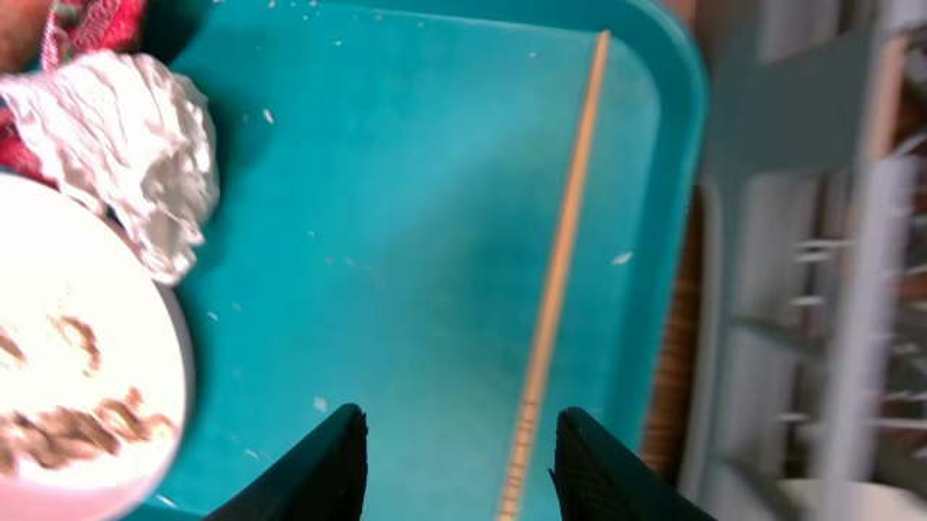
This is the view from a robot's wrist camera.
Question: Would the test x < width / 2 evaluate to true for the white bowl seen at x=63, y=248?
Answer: yes

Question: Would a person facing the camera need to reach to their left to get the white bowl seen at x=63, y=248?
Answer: no

